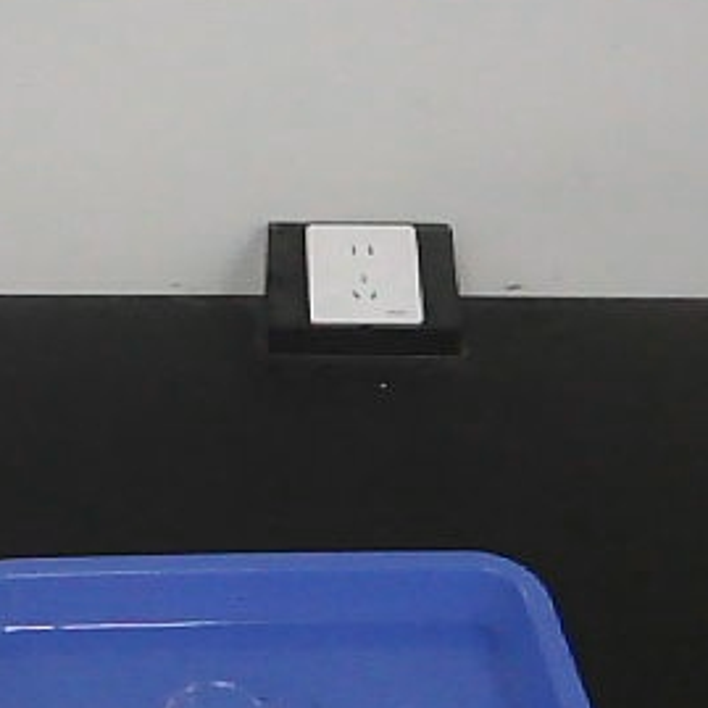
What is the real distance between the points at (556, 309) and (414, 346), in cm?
14.7
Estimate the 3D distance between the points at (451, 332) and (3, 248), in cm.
36.1
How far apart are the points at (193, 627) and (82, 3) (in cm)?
46.3
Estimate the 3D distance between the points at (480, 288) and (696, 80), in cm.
23.2
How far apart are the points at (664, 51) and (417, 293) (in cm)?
26.1
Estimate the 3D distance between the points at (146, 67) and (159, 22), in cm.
3.8
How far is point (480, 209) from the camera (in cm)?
102.7
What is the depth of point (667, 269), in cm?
105.7
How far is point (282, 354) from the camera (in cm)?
98.1
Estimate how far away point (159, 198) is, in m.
1.032
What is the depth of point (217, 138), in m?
1.006
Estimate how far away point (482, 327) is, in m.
1.024
